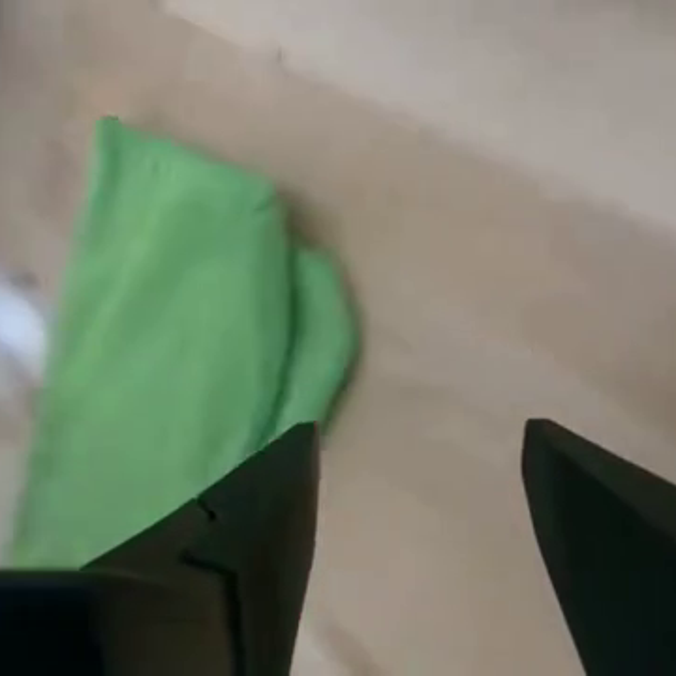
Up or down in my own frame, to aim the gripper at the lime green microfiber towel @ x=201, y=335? down
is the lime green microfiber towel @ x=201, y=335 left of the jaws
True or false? True.
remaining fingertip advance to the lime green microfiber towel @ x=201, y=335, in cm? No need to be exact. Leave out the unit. 18
